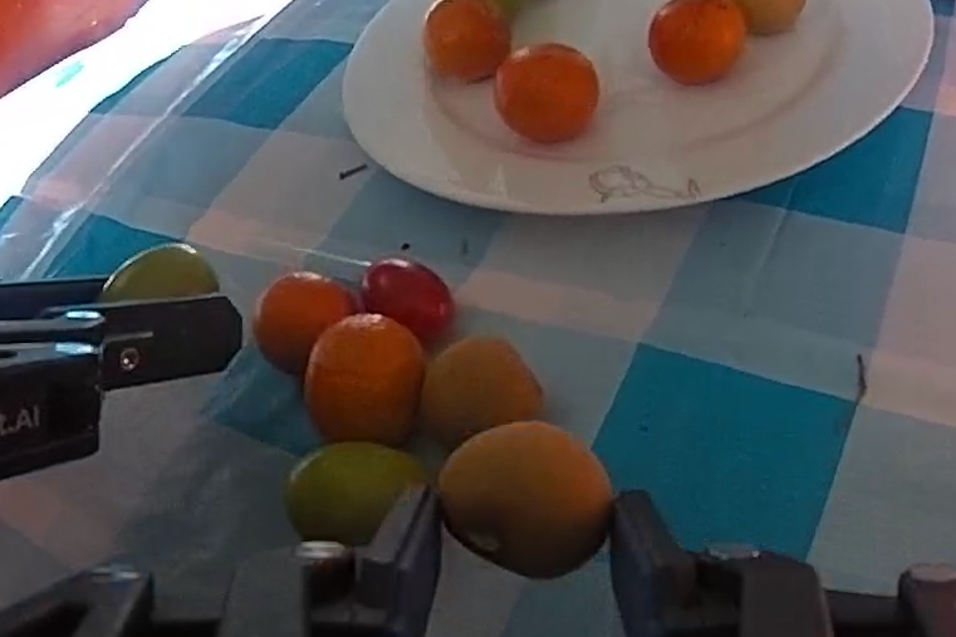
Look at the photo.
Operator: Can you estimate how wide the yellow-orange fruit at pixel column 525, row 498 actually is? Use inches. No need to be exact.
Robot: Approximately 1 in
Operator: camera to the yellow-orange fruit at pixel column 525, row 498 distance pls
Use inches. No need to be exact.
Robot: Approximately 5 in
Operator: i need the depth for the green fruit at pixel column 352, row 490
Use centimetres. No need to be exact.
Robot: Approximately 20 cm
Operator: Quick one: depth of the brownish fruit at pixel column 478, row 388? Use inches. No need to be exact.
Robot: Approximately 8 in
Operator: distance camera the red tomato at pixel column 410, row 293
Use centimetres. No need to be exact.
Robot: Approximately 24 cm
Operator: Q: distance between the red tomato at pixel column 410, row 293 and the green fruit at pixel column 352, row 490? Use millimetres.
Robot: Approximately 63 mm
